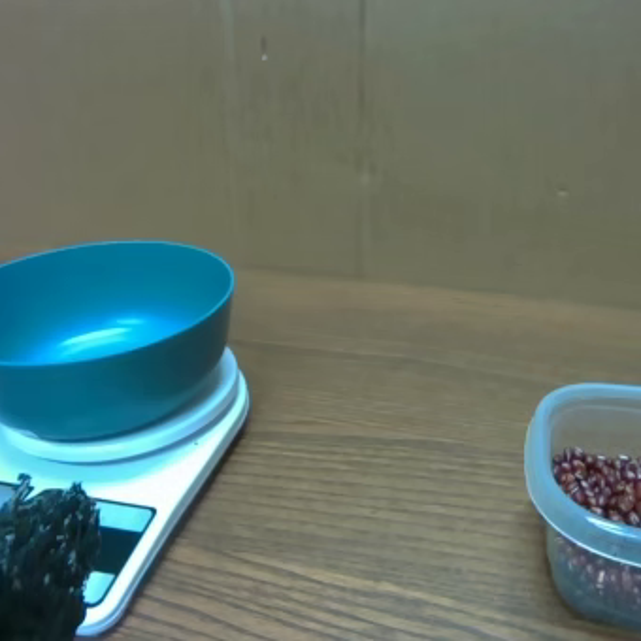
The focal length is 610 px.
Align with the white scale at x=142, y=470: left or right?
left
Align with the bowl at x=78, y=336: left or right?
left
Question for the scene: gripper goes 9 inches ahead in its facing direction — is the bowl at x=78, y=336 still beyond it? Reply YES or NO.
YES
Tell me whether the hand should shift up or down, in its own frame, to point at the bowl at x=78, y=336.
down
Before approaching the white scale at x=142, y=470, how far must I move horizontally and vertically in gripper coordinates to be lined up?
left 14.4 centimeters; down 15.8 centimeters
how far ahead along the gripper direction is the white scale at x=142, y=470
19.7 centimeters
